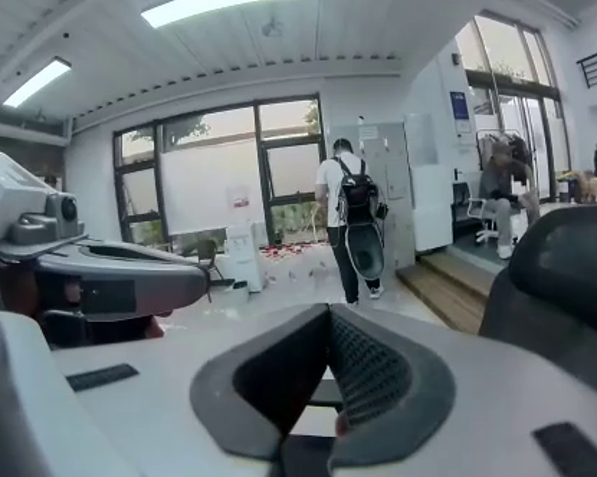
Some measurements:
1. The spot at pixel x=501, y=161 or the spot at pixel x=498, y=313: which one is nearer the camera?
The spot at pixel x=498, y=313 is in front.
2. Distance from the spot at pixel x=494, y=211 to the spot at pixel x=456, y=226? A rough figure will do.
roughly 81 cm
3. From the camera's viewpoint, is the spot at pixel x=494, y=211 closer in than the spot at pixel x=465, y=319? (yes/no)
No
4. From where this photo was taken, how far away is the spot at pixel x=456, y=226? A rough figure will do.
About 258 cm.
